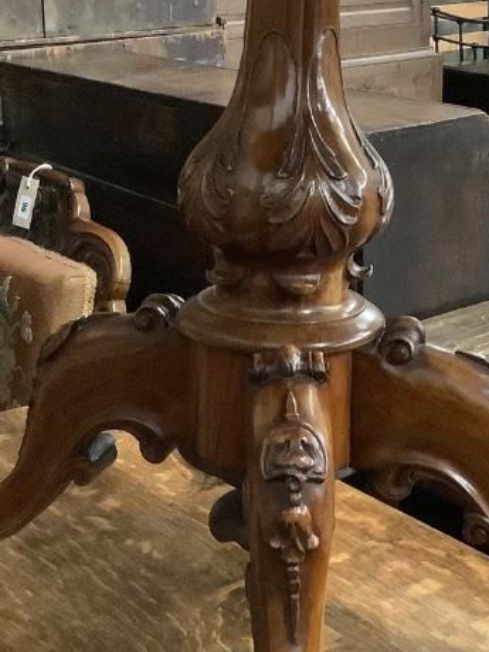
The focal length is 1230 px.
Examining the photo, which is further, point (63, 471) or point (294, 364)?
point (63, 471)

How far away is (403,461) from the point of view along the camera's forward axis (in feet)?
2.73

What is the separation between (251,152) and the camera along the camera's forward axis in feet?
2.48

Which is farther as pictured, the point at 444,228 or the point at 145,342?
the point at 444,228

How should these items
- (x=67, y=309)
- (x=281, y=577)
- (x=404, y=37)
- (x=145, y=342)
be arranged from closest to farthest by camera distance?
(x=281, y=577)
(x=145, y=342)
(x=67, y=309)
(x=404, y=37)

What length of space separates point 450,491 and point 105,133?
3.40ft

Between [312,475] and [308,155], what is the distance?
0.20 metres

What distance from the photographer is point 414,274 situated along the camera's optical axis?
1621 millimetres

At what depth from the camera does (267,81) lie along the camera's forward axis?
76 cm

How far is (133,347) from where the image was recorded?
0.87 m

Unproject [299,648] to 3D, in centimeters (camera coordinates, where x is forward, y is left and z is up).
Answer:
(72, -3, -19)

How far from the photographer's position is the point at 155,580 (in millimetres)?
1038

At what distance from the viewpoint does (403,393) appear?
2.69ft

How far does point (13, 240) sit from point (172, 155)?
242mm

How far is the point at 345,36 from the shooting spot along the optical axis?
3.71 metres

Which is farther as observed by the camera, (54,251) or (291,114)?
(54,251)

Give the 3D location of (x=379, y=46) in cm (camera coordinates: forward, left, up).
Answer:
(381, -42, 87)

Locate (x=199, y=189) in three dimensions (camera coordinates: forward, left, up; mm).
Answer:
(779, 28, 86)

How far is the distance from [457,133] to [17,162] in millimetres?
631

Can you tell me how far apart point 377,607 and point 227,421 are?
0.26m

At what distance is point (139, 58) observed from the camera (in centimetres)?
194

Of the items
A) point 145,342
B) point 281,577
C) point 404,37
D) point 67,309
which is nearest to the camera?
point 281,577

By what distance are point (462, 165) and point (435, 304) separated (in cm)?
20
